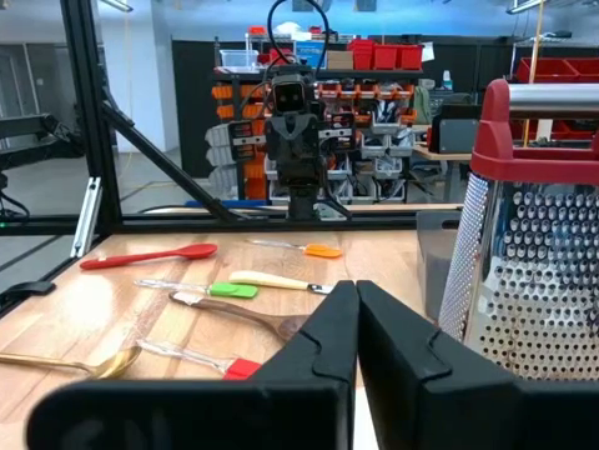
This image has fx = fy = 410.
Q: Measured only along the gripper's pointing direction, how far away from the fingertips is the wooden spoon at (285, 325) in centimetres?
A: approximately 28.2 centimetres
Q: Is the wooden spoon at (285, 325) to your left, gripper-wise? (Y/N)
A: Y
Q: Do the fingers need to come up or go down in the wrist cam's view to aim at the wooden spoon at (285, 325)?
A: down
